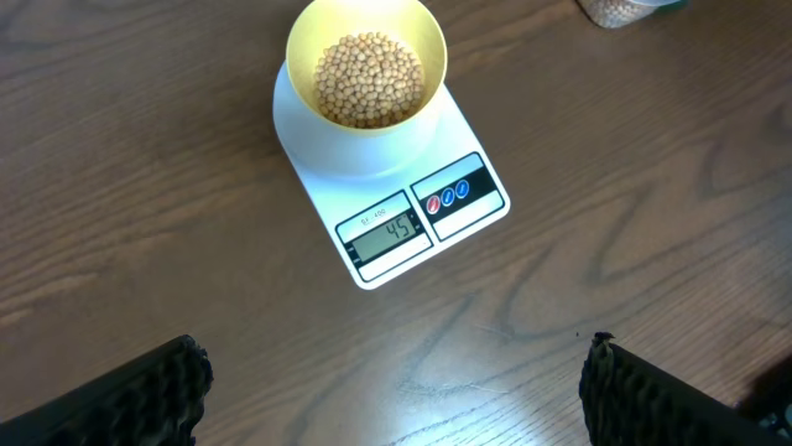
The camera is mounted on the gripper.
which direction should the robot hand go, and how much, to face the pale-yellow bowl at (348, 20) straight on
(in cm)
Answer: 4 cm left / 8 cm up
If the hand keeps moving straight where it points, how far until the fingertips are level with the pale-yellow bowl (cm)?
Answer: 30 cm
Teleop check — nudging the hand 34 cm forward, would it still be short of the white digital scale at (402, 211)? Yes or no?
Answer: no
